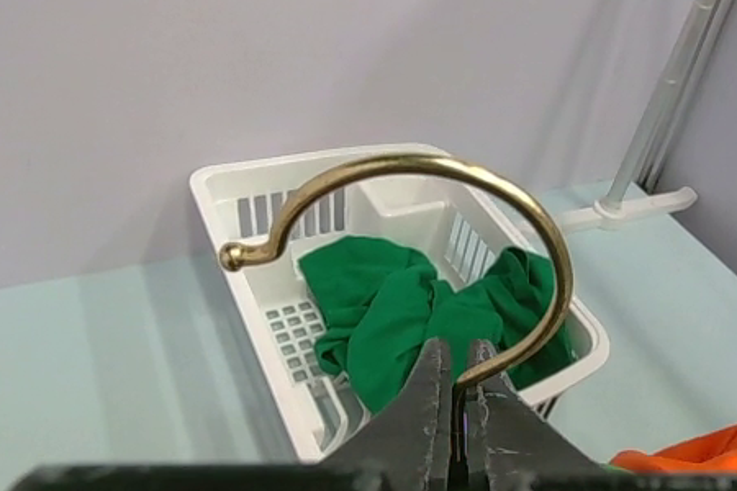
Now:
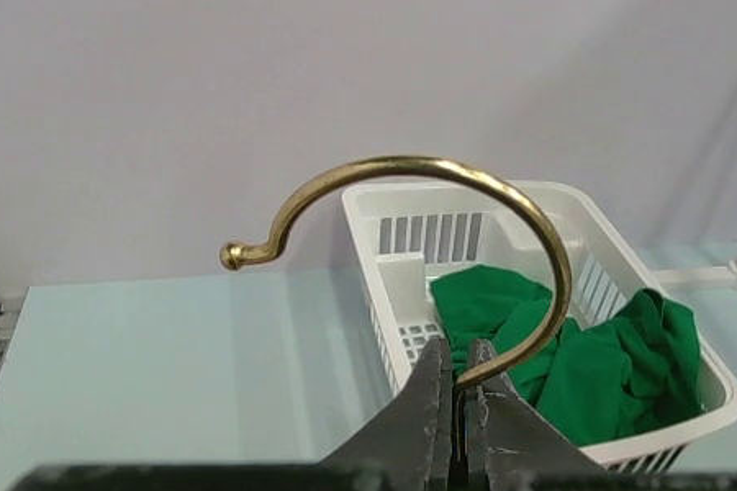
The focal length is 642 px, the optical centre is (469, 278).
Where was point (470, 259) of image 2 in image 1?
[339, 230]
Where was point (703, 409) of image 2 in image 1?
[574, 358]
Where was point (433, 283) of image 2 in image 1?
[301, 260]
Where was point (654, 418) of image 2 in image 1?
[530, 372]
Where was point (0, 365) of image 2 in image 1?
out of view
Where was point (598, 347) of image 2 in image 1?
[470, 310]
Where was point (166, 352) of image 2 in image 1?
[12, 371]
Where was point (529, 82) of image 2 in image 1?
[376, 42]
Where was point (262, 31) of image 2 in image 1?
[65, 8]
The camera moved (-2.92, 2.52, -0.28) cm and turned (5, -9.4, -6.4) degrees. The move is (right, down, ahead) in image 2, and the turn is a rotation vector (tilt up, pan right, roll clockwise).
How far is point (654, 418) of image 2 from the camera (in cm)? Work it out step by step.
In image 1: (530, 372)
Lens distortion: small
With the camera's turn undone = (530, 372) rotated by (-5, 9.4, 6.4) degrees = (626, 446)
Shift in x = 626 - 654 = -28 px
Pixels from centre = 626 - 469 = 157 px
Depth = (focal length * move right - pixels from centre * move ahead) / shift = (642 * (-2.92) - 157 * (-0.28)) / (-28) = (-1874.64 - (-43.96)) / (-28) = -1830.68 / (-28) = 65.4 cm
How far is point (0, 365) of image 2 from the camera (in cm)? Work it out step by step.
In image 1: out of view, so can't triangulate
Estimated depth ≈ 68.6 cm
